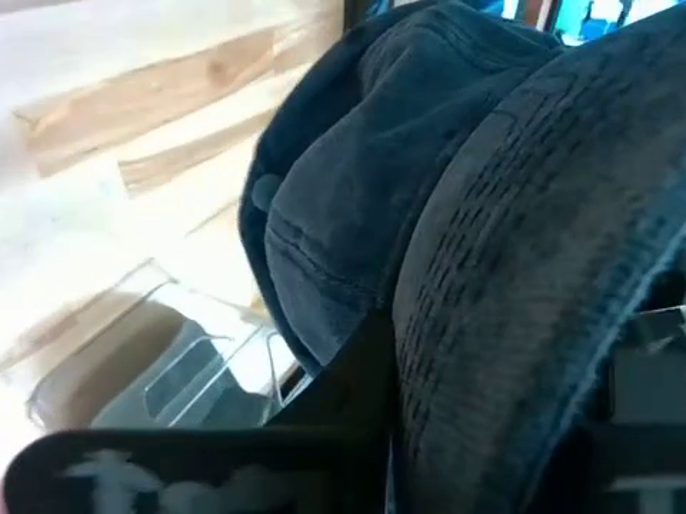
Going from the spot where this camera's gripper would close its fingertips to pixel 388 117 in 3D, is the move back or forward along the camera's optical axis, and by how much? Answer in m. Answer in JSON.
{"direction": "forward", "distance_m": 0.024}

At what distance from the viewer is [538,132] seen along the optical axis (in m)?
0.078

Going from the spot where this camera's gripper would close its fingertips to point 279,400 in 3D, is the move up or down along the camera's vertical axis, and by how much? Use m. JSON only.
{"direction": "down", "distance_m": 0.134}

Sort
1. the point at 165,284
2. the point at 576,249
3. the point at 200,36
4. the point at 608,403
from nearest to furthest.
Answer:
the point at 576,249
the point at 608,403
the point at 200,36
the point at 165,284

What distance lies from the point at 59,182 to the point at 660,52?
1.035 ft

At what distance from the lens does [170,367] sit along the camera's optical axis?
1.245ft

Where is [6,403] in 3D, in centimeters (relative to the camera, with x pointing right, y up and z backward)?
(-22.4, -9.8, -31.9)

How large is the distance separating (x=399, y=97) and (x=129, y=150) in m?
0.254

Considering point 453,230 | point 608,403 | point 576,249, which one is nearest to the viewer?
point 576,249

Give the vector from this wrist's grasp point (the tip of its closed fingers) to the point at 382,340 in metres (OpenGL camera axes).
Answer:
(-0.008, 0.003, 0.022)

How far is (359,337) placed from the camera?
8.8cm

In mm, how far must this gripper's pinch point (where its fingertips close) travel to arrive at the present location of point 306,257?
44

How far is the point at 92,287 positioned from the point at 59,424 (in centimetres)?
11.4

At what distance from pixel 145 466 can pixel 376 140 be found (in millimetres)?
108

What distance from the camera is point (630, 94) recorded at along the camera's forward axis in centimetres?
6.8

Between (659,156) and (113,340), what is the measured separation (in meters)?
0.400

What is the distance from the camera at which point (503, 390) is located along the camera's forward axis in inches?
2.46

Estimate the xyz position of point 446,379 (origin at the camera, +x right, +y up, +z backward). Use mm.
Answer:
(16, -19, -72)

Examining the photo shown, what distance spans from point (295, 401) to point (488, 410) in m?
0.026

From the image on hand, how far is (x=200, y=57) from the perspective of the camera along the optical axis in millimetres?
347

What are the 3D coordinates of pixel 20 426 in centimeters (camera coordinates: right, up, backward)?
(-22.6, -11.9, -33.6)

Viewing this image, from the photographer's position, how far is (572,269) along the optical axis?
64mm

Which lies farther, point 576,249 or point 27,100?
point 27,100

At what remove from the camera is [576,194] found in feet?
0.222

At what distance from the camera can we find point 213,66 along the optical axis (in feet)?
1.184

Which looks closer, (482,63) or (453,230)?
(453,230)

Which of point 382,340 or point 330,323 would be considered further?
point 330,323
